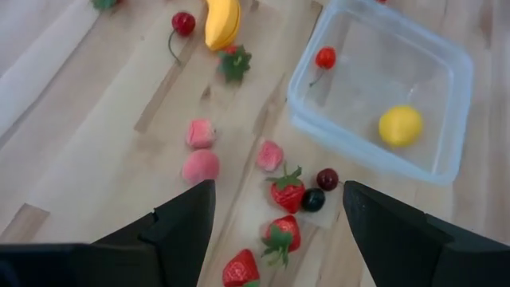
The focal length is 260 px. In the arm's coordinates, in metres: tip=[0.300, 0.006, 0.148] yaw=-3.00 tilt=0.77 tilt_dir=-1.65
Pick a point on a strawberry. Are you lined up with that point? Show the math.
Strawberry: at (241, 276)
Where the gripper would land if lowered vertically: (235, 225)
Gap right in the image ~ 0.003 m
Gap up in the image ~ -0.041 m
Image right, in the arm's axes = (cos(yaw), sin(yaw)) = (cos(-3.00), sin(-3.00)) = (-0.990, -0.141)
Image up, in the arm's axes = (-sin(yaw), cos(yaw)) = (0.141, -0.990)
Move = gap right * image right + gap up * image up = 0.003 * (-0.990, -0.141) + (-0.041) * (0.141, -0.990) = (-0.009, 0.040) m
Target = tip + move = (0.300, 0.006) + (-0.009, 0.040) = (0.291, 0.046) m
Length of the move = sqrt((-0.009)**2 + 0.040**2) = 0.041 m
Lined up (within 0.02 m)? 0.041 >= 0.02, so no
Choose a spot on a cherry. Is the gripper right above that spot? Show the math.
Cherry: at (327, 179)
Where the gripper would land if lowered vertically: (235, 225)
Gap right in the image ~ 0.086 m
Gap up in the image ~ 0.044 m
Image right, in the arm's axes = (cos(yaw), sin(yaw)) = (cos(-3.00), sin(-3.00)) = (-0.990, -0.141)
Image up, in the arm's axes = (-sin(yaw), cos(yaw)) = (0.141, -0.990)
Move = gap right * image right + gap up * image up = 0.086 * (-0.990, -0.141) + 0.044 * (0.141, -0.990) = (-0.079, -0.056) m
Target = tip + move = (0.300, 0.006) + (-0.079, -0.056) = (0.221, -0.050) m
Length of the move = sqrt((-0.079)**2 + (-0.056)**2) = 0.097 m
Lined up (within 0.02 m)? 0.097 >= 0.02, so no
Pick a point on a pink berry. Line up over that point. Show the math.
Pink berry: at (269, 158)
Where the gripper would land if lowered vertically: (235, 225)
Gap right in the image ~ 0.028 m
Gap up in the image ~ 0.063 m
Image right, in the arm's axes = (cos(yaw), sin(yaw)) = (cos(-3.00), sin(-3.00)) = (-0.990, -0.141)
Image up, in the arm's axes = (-sin(yaw), cos(yaw)) = (0.141, -0.990)
Move = gap right * image right + gap up * image up = 0.028 * (-0.990, -0.141) + 0.063 * (0.141, -0.990) = (-0.019, -0.066) m
Target = tip + move = (0.300, 0.006) + (-0.019, -0.066) = (0.281, -0.060) m
Length of the move = sqrt((-0.019)**2 + (-0.066)**2) = 0.069 m
Already lined up (within 0.02 m)? 0.069 >= 0.02, so no
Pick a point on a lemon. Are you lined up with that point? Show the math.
Lemon: at (401, 122)
Where the gripper would land if lowered vertically: (235, 225)
Gap right in the image ~ 0.163 m
Gap up in the image ~ 0.102 m
Image right, in the arm's axes = (cos(yaw), sin(yaw)) = (cos(-3.00), sin(-3.00)) = (-0.990, -0.141)
Image up, in the arm's axes = (-sin(yaw), cos(yaw)) = (0.141, -0.990)
Move = gap right * image right + gap up * image up = 0.163 * (-0.990, -0.141) + 0.102 * (0.141, -0.990) = (-0.147, -0.124) m
Target = tip + move = (0.300, 0.006) + (-0.147, -0.124) = (0.153, -0.118) m
Length of the move = sqrt((-0.147)**2 + (-0.124)**2) = 0.192 m
Lined up (within 0.02 m)? 0.192 >= 0.02, so no
